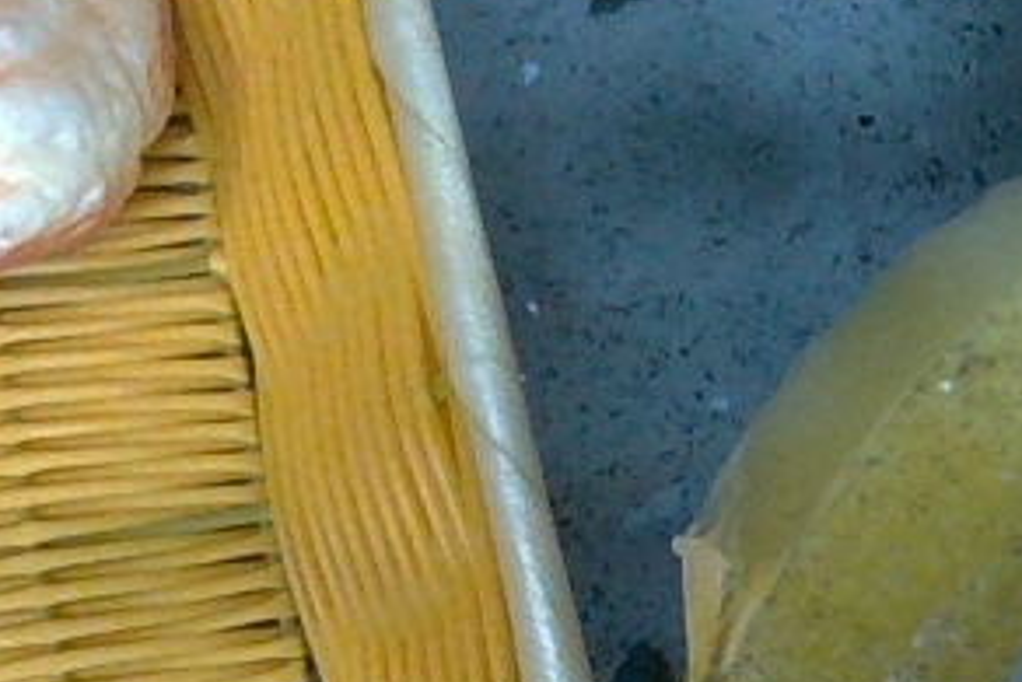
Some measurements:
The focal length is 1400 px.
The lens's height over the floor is 10 in.
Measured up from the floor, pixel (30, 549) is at 0 in.
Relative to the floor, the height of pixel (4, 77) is 2 in.
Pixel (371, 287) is 2 in above the floor.
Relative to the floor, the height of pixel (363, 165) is 2 in.
